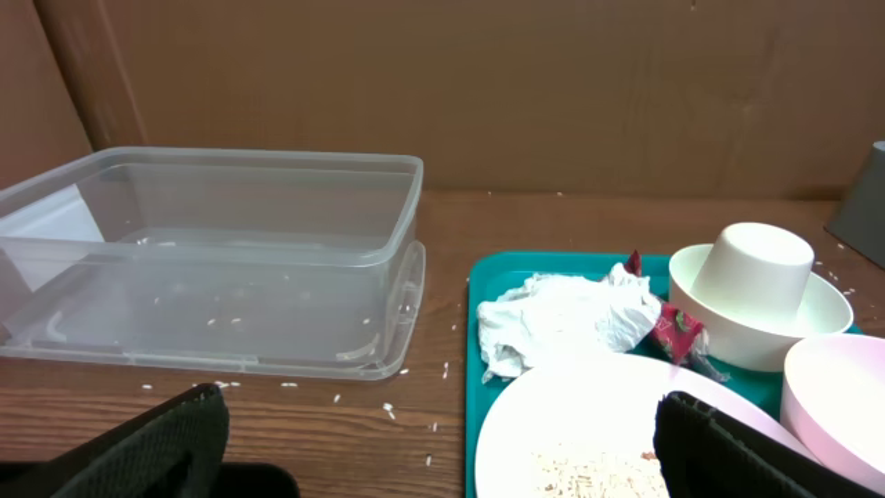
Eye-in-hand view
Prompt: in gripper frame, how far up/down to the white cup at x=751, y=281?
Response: Shift 8.3cm down.

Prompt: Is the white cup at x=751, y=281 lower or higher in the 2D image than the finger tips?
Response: In the 2D image, the white cup at x=751, y=281 appears higher than the finger tips.

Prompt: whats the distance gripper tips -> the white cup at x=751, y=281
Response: My estimate: 30.2cm.

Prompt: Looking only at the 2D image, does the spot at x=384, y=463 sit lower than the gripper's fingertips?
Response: Yes.

